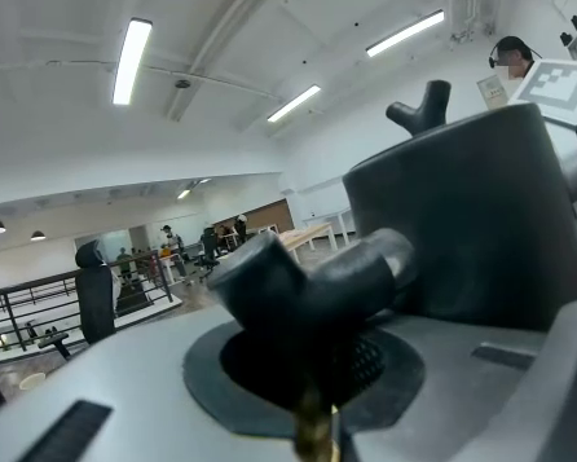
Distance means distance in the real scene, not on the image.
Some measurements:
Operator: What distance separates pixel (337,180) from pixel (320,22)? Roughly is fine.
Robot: About 329 cm.
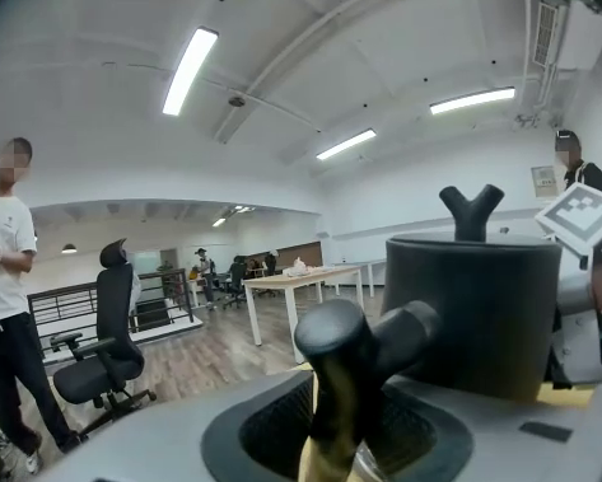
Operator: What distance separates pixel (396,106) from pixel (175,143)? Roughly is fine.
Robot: About 386 cm.
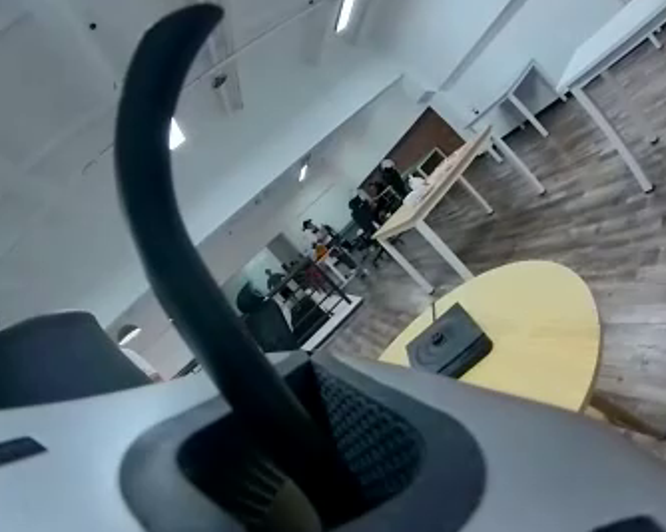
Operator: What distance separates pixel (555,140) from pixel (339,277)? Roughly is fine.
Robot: About 422 cm.
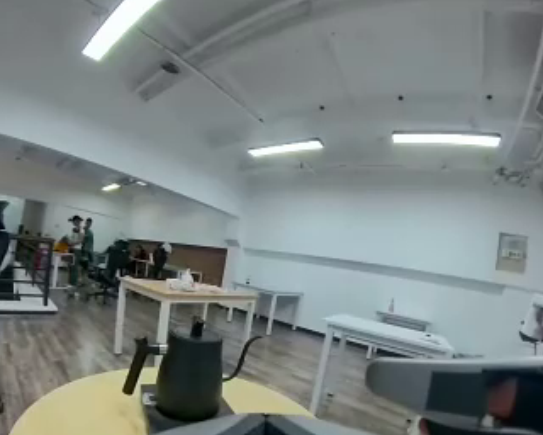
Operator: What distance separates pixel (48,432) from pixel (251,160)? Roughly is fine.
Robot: About 541 cm.
